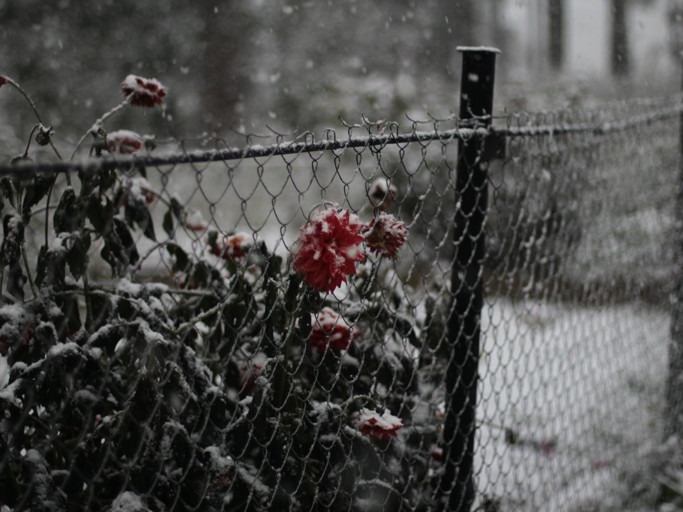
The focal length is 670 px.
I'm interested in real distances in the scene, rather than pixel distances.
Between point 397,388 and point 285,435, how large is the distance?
38 centimetres

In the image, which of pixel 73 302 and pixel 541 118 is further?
pixel 541 118

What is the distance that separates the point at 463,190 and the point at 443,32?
16191mm

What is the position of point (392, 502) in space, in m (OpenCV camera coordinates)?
(0.11, 0.52, 1.40)

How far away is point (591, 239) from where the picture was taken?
2518mm

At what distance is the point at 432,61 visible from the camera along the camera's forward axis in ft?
53.7

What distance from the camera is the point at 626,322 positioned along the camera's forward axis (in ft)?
8.25

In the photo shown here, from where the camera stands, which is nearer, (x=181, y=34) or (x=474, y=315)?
(x=474, y=315)

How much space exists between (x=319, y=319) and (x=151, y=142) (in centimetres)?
51

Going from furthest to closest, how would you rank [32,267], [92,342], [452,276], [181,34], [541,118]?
1. [181,34]
2. [32,267]
3. [541,118]
4. [452,276]
5. [92,342]

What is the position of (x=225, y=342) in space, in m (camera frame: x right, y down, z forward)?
(-0.24, 0.18, 1.39)

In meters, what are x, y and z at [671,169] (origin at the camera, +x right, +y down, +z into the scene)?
(1.39, -0.37, 2.81)

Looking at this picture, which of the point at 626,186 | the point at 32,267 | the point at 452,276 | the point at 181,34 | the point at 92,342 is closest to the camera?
the point at 92,342

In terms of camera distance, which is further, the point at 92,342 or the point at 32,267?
the point at 32,267

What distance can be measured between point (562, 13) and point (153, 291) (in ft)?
57.6

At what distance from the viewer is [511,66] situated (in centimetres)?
1938

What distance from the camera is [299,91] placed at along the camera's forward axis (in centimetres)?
1223

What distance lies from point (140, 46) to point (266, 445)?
1315cm

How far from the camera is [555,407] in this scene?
355 centimetres

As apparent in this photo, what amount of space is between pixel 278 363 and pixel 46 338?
1.23 feet

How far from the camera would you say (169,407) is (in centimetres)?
106

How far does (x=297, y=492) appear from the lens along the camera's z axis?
4.02 ft

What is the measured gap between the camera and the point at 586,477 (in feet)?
7.69
